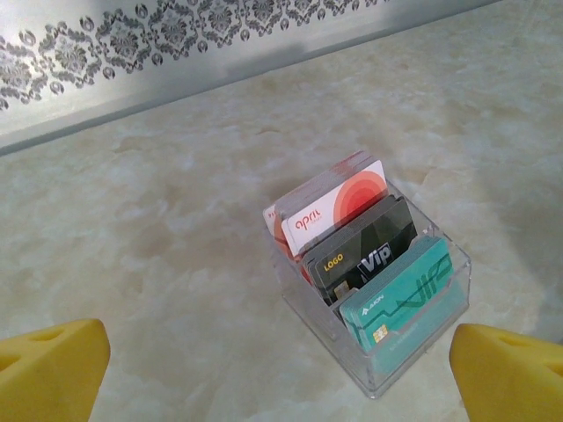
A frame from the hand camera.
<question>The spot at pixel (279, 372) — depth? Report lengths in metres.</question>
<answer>0.234 m</answer>
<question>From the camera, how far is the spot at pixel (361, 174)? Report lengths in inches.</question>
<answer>9.4 in</answer>
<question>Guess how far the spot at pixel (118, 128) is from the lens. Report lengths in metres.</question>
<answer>0.410 m</answer>
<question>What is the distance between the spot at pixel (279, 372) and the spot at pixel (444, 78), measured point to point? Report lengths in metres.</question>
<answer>0.417 m</answer>
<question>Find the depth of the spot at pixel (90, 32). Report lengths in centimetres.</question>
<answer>37.3 cm</answer>
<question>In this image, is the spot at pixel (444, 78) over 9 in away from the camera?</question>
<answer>yes</answer>
